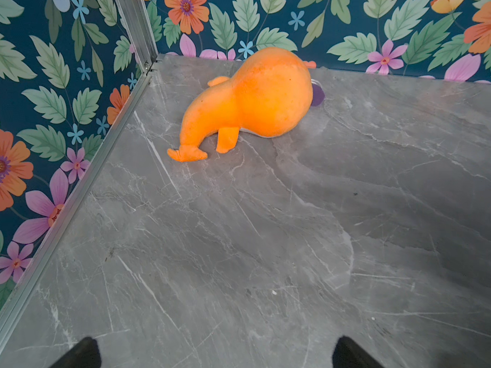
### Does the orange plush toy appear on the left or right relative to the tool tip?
Right.

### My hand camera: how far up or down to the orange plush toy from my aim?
Up 64 mm.

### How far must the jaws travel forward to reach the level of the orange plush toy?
291 mm.

